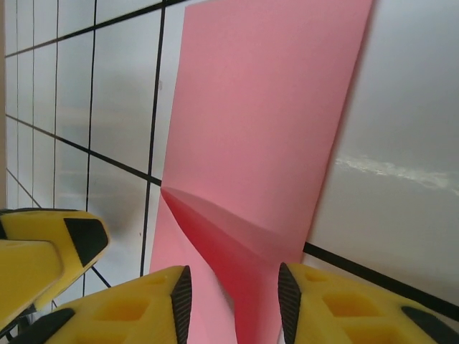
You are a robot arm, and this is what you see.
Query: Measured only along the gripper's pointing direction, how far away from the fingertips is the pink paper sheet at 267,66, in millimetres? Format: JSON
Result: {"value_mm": 50}
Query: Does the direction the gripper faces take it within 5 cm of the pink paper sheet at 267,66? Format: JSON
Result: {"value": false}
